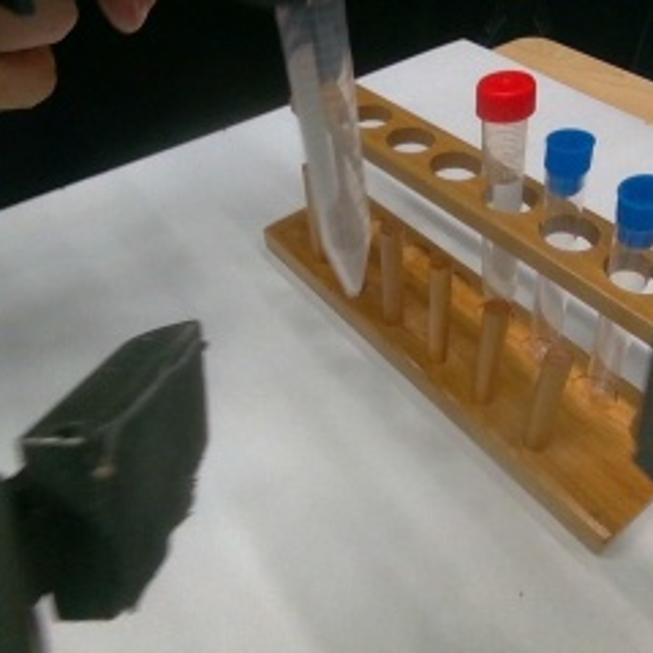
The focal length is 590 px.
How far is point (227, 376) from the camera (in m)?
0.293
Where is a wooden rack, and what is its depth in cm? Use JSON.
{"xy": [553, 431], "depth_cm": 24.6}
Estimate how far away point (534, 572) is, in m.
0.223
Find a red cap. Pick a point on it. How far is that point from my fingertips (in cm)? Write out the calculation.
Where the fingertips would meet: at (410, 360), depth ~ 11.2 cm
Red cap: at (507, 88), depth ~ 20.5 cm
Ahead = object depth - fingertip depth = 20.5 - 11.2 = 9.3 cm
Right of the fingertips ~ 4.1 cm
Down from the fingertips ~ -8.9 cm
Total distance = sqrt(ahead**2 + right**2 + down**2) = sqrt(9.3**2 + 4.1**2 + (-8.9)**2) = 13.5 cm
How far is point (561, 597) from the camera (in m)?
0.216
